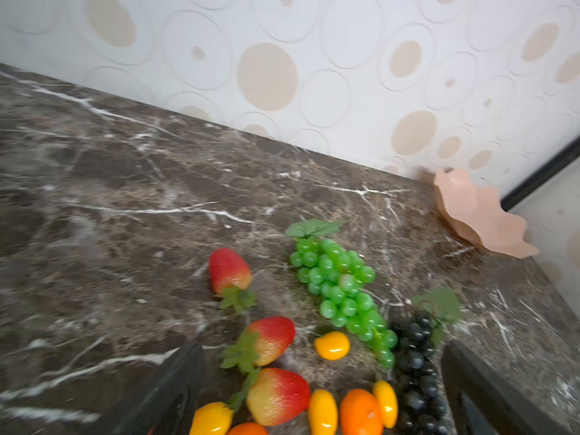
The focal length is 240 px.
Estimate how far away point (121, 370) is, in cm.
20.5
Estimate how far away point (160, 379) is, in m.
0.07
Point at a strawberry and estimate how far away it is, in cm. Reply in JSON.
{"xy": [279, 392], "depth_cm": 21.4}
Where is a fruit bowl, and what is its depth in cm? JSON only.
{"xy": [470, 209], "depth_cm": 61.0}
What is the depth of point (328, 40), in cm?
40.7
